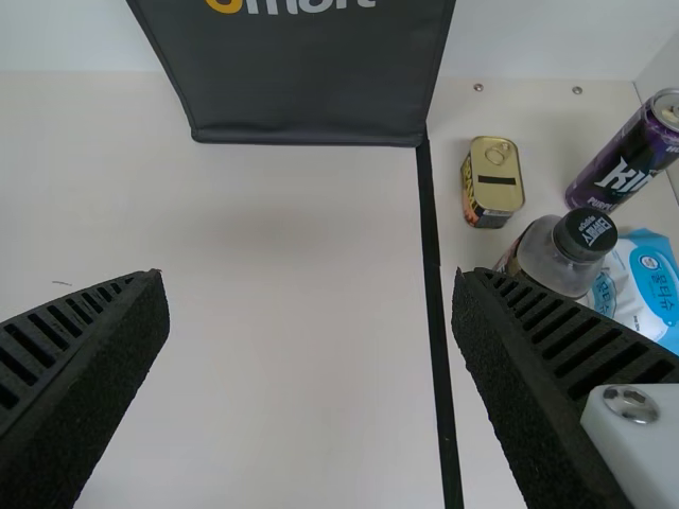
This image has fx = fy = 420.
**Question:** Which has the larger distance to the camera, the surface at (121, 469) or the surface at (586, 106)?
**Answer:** the surface at (586, 106)

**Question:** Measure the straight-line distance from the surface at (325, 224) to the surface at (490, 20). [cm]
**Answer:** 33.4 cm

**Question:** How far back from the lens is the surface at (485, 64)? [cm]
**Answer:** 58.3 cm

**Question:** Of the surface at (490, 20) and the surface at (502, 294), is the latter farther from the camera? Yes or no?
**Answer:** no

